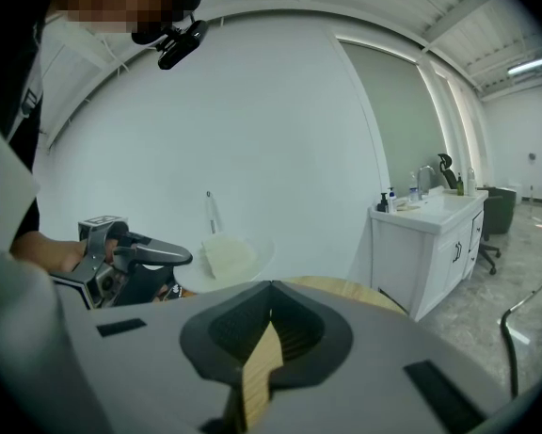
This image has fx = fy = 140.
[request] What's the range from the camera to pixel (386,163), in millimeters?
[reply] about 796 millimeters
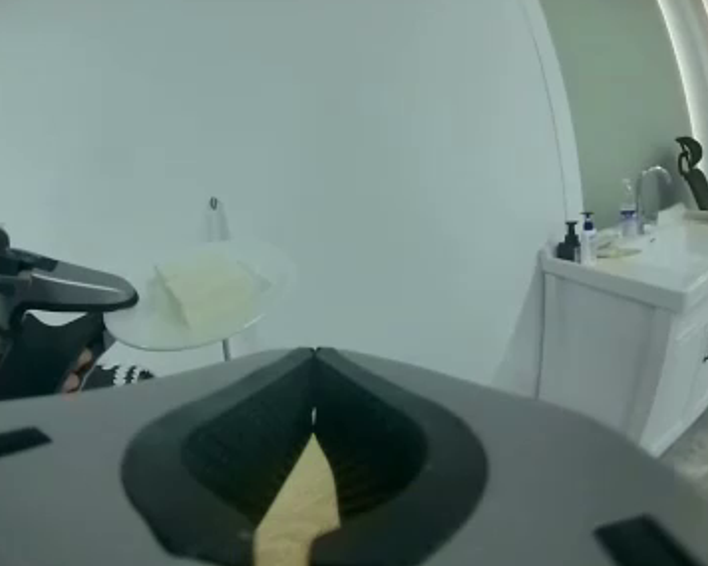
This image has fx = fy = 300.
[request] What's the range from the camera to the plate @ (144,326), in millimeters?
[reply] about 179 millimeters
